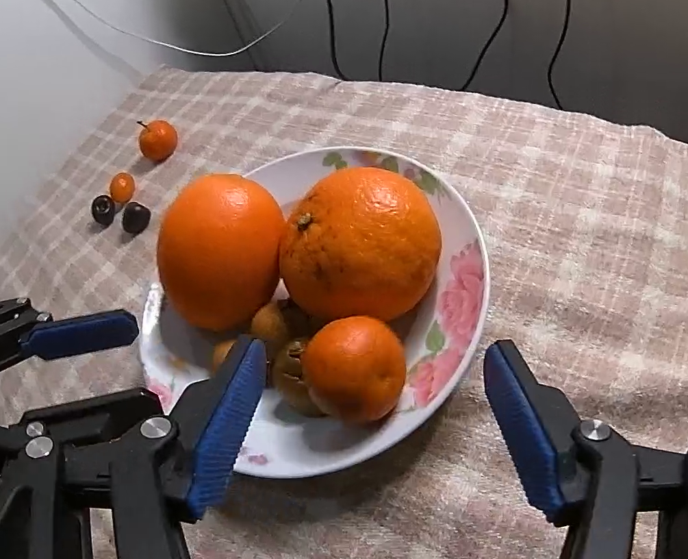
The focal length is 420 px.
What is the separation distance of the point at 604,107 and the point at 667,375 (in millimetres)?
309

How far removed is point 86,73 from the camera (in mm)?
413

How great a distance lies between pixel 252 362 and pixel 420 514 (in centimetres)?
9.9

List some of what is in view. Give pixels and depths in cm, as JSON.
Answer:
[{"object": "small tangerine", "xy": [355, 368], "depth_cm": 14.1}]

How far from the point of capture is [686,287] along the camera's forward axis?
0.527ft

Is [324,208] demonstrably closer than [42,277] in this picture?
Yes

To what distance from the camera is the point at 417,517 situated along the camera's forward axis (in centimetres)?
15.0

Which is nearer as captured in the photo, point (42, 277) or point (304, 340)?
point (304, 340)

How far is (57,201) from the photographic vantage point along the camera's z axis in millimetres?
381

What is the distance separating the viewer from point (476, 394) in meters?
0.17

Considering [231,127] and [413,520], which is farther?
[231,127]

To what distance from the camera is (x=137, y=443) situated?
7.3 cm

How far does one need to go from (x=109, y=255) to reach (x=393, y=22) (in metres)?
0.38

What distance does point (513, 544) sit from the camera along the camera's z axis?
0.13 metres

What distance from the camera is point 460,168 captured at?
245 mm

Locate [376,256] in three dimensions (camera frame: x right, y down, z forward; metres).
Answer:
(0.012, -0.009, 0.157)

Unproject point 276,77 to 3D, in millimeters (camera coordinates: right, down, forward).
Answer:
(-67, -190, 363)

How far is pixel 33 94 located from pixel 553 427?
22.26 inches
